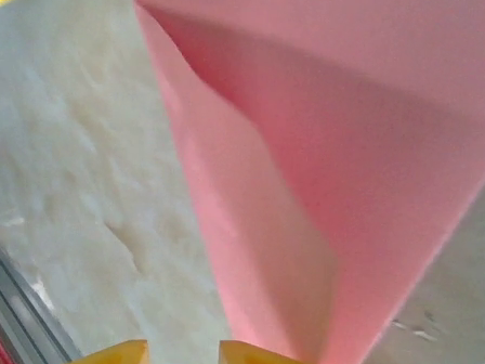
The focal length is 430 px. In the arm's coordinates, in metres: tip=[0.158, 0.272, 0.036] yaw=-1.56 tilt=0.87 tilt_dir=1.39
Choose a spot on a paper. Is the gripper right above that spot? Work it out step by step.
Paper: pixel (344, 120)
Spot straight below the gripper: (268, 312)
Error right in the image ≈ 0.016 m
Error up in the image ≈ 0.051 m
Image right, in the arm's axes = (cos(yaw), sin(yaw)) = (cos(-1.56), sin(-1.56)) = (0.011, -1.000)
Image up, in the arm's axes = (-sin(yaw), cos(yaw)) = (1.000, 0.011)
Move = error right × image right + error up × image up = 0.016 × (0.011, -1.000) + 0.051 × (1.000, 0.011) = (0.051, -0.015) m
New position = tip + move = (0.158, 0.272) + (0.051, -0.015) = (0.209, 0.257) m
Length of the move = √(0.051² + (-0.015)²) = 0.053 m
Lined up (within 0.02 m)? 0.053 ≥ 0.02, so no
